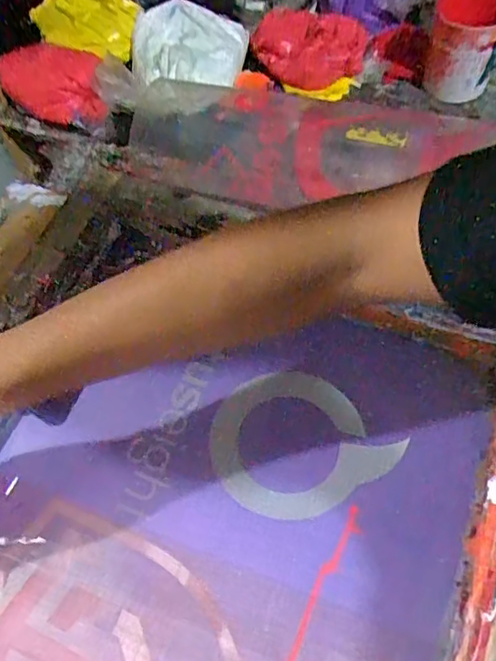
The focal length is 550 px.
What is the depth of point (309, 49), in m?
0.598
